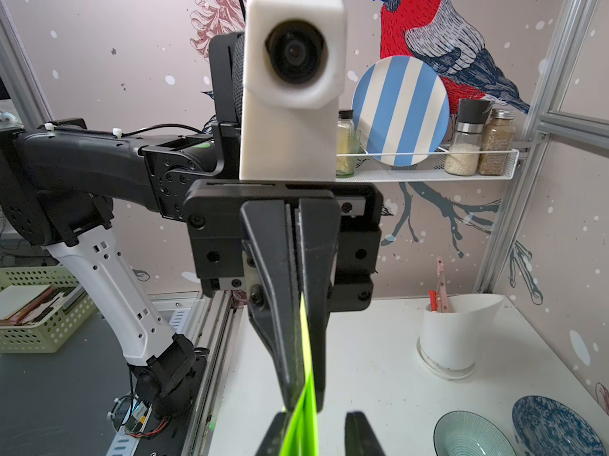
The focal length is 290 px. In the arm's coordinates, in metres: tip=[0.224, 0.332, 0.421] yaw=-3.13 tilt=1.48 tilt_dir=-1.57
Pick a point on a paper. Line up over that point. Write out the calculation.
Paper: at (295, 451)
Going straight down, the gripper lands at: (319, 425)
Offset right in the picture ≈ -0.007 m
Offset up in the picture ≈ -0.018 m
Picture right, in the arm's axes = (cos(yaw), sin(yaw)) = (cos(-3.13), sin(-3.13)) = (-1.000, -0.012)
Picture up, in the arm's axes = (-sin(yaw), cos(yaw)) = (0.012, -1.000)
Move = offset right × picture right + offset up × picture up = -0.007 × (-1.000, -0.012) + (-0.018) × (0.012, -1.000) = (0.007, 0.018) m
New position = tip + move = (0.224, 0.332) + (0.007, 0.018) = (0.231, 0.350) m
Distance to move = √(0.007² + 0.018²) = 0.019 m
Already lined up (within 0.02 m)? 0.019 < 0.02, so yes
